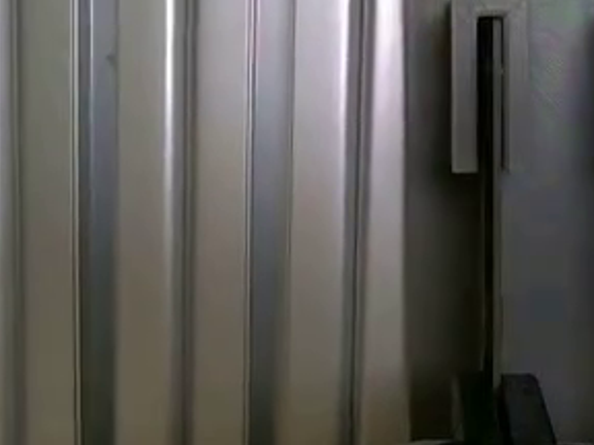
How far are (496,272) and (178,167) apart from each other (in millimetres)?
77

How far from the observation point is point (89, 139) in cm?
19.6

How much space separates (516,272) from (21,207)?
11.5 cm

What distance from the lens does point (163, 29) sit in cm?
18.9

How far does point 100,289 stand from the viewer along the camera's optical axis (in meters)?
0.200

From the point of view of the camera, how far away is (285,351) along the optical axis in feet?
0.641

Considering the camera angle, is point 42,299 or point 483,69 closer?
point 483,69

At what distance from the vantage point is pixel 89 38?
0.632 feet

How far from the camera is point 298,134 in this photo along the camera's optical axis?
0.188 meters

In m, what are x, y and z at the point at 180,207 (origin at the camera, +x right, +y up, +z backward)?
(-0.026, 0.004, -0.195)

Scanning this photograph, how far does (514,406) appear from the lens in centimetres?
13.2

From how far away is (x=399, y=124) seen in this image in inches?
7.25

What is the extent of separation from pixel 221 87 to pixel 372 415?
8.4 cm

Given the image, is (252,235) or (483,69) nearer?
(483,69)

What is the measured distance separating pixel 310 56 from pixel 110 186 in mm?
55

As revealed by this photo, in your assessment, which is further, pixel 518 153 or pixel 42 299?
pixel 42 299

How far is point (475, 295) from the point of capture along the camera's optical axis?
0.184 metres

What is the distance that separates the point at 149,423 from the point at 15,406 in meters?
0.032

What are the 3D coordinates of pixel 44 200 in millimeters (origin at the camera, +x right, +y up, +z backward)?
(-57, 5, -198)

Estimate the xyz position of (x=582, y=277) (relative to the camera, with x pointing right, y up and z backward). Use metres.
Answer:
(0.064, -0.013, -0.177)

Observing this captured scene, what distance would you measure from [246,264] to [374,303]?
31 millimetres
